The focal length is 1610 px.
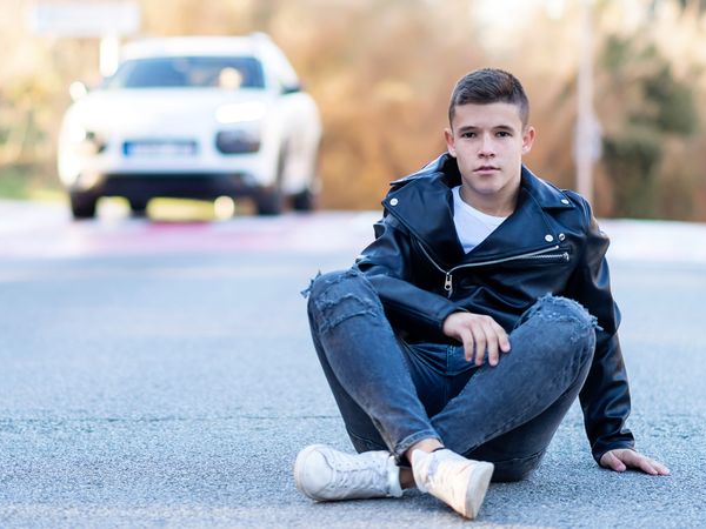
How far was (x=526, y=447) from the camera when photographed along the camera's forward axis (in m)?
4.49

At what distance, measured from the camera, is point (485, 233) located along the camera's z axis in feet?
15.2

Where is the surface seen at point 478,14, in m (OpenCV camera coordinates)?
(2.51, -5.01, 32.31)

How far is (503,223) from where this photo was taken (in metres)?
4.60

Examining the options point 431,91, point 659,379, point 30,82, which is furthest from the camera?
point 30,82

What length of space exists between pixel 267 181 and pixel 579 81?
15.9 m

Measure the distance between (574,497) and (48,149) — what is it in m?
28.9

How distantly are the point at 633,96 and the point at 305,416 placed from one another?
2965cm

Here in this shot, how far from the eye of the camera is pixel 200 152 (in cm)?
1666

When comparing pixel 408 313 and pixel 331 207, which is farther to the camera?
pixel 331 207

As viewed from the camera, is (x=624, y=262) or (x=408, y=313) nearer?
(x=408, y=313)

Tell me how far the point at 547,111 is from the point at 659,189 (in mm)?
2885

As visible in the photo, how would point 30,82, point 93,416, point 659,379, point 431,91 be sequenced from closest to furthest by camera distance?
point 93,416
point 659,379
point 431,91
point 30,82

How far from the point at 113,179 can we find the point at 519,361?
12955 mm

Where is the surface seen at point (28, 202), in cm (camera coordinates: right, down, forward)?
(-526, -100, 2616)

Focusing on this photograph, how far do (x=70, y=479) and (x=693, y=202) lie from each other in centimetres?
2869

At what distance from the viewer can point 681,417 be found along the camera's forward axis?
19.7 feet

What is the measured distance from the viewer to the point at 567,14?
110ft

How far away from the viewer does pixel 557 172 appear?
32.7 meters

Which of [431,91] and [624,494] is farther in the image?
[431,91]

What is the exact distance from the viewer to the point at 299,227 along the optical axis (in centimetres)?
1761

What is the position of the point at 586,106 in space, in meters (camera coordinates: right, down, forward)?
(4.52, -3.06, 31.18)

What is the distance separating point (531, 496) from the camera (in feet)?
14.6
